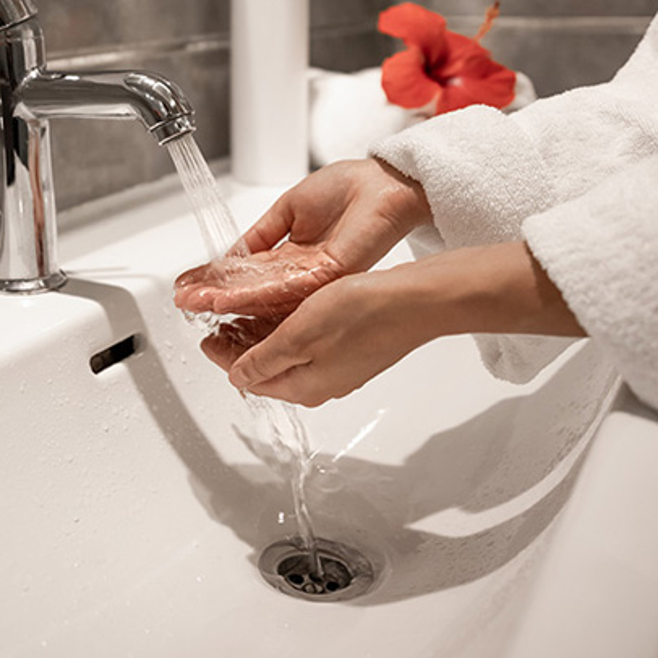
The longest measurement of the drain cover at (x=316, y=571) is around 2.5 inches.
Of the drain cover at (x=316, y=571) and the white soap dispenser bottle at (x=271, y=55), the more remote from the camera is the white soap dispenser bottle.
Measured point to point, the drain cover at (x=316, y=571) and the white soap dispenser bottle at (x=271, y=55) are 16.2 inches apart.
